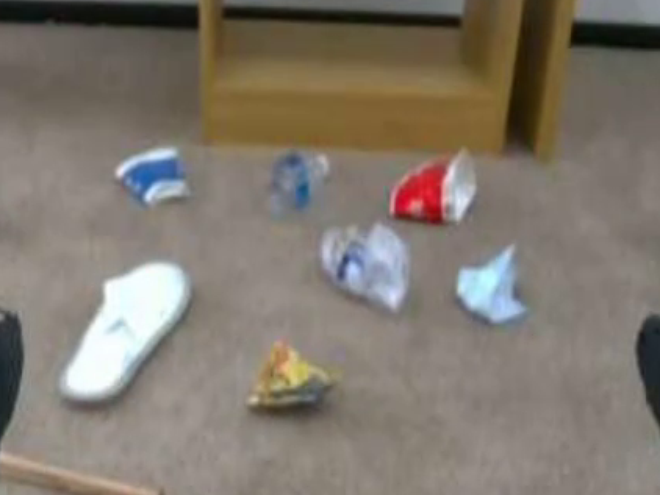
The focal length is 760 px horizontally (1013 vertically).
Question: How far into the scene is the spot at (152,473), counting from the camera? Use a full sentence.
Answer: Relative to the camera, the spot at (152,473) sits at a depth of 78.5 centimetres.

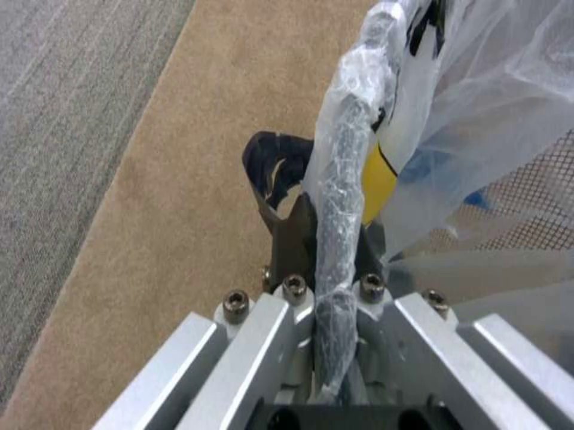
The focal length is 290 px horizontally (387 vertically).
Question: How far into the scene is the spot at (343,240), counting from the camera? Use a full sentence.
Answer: Relative to the camera, the spot at (343,240) sits at a depth of 10.2 centimetres.

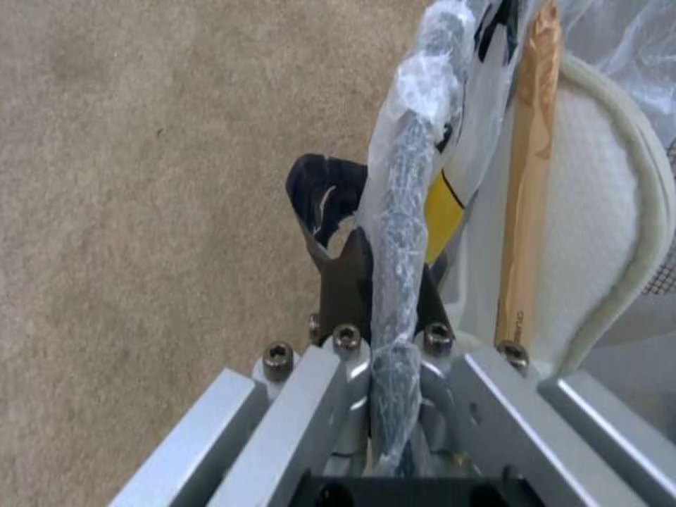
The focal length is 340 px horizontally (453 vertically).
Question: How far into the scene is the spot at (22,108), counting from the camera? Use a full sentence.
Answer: Relative to the camera, the spot at (22,108) sits at a depth of 36.8 centimetres.

